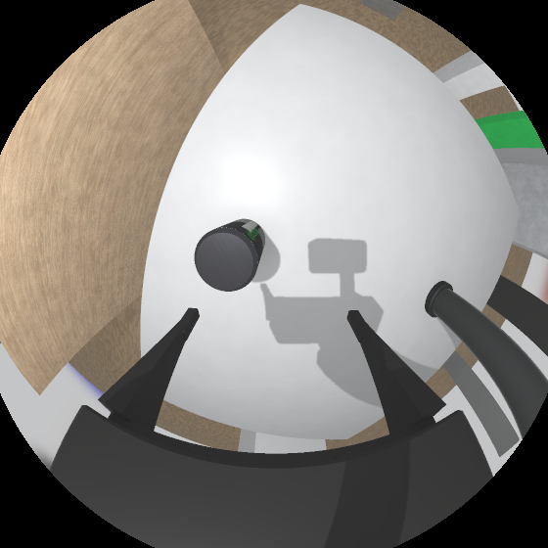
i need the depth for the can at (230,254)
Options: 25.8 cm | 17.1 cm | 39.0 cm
17.1 cm
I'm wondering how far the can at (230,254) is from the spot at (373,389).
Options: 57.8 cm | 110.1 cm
57.8 cm
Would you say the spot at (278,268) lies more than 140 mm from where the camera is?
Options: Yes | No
Yes
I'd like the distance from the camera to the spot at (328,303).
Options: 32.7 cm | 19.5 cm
32.7 cm
